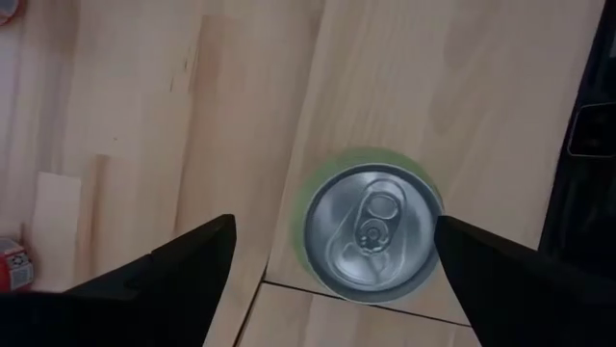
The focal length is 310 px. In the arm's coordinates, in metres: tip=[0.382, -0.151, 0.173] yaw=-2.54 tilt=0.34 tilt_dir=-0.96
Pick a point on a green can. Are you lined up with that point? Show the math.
Green can: pixel (371, 236)
Where the gripper would land: (337, 227)
Error right in the image ~ 0.012 m
Error up in the image ~ -0.003 m
Image right, in the arm's axes = (cos(yaw), sin(yaw)) = (cos(-2.54), sin(-2.54)) = (-0.824, -0.566)
Image up, in the arm's axes = (-sin(yaw), cos(yaw)) = (0.566, -0.824)
Move = error right * image right + error up * image up = 0.012 * (-0.824, -0.566) + (-0.003) * (0.566, -0.824) = (-0.012, -0.004) m
Target = tip + move = (0.382, -0.151) + (-0.012, -0.004) = (0.370, -0.155) m
Distance to move = sqrt((-0.012)**2 + (-0.004)**2) = 0.013 m
Lined up (within 0.02 m)? 0.013 < 0.02, so yes
